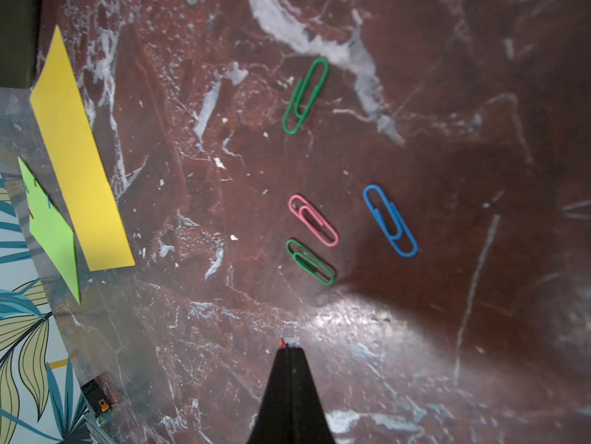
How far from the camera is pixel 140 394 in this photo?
0.323m

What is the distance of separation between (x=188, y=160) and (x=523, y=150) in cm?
15.4

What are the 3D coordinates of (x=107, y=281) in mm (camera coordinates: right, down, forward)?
(-228, 66, 294)

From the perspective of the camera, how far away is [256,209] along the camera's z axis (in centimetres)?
13.0

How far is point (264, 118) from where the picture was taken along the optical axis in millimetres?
114

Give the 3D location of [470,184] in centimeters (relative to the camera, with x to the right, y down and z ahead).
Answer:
(5.3, -1.1, 7.8)

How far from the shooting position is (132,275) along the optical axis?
9.71 inches

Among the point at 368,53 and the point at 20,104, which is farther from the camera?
the point at 20,104

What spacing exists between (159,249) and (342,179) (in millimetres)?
169

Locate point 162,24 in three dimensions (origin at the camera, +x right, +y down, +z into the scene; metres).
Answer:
(-0.076, -0.104, 0.137)

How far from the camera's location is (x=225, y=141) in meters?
0.131

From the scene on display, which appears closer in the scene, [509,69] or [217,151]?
[509,69]

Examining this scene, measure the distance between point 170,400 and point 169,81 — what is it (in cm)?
29.1

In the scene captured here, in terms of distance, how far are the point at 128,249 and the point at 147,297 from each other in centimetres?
4.7

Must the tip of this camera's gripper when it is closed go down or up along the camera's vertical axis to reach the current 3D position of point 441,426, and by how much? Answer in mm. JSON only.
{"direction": "down", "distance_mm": 26}

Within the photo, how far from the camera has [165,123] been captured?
15.7cm

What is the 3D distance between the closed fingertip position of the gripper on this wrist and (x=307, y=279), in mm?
36

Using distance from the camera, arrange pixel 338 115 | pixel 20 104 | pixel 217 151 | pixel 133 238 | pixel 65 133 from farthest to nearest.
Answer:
pixel 20 104 → pixel 65 133 → pixel 133 238 → pixel 217 151 → pixel 338 115

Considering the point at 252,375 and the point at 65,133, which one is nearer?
the point at 252,375

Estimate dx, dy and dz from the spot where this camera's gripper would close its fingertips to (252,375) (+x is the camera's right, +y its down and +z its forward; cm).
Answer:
(-2.7, 4.7, 7.2)

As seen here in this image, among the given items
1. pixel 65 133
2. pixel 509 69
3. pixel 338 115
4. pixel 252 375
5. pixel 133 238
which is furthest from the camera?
pixel 65 133

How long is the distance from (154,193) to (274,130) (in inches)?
4.86

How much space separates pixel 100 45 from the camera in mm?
180

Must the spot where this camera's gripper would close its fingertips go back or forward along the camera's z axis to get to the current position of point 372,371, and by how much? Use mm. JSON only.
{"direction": "forward", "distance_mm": 18}

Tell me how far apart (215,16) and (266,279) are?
0.408 ft

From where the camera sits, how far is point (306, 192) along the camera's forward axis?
11.1 cm

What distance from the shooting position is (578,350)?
73 mm
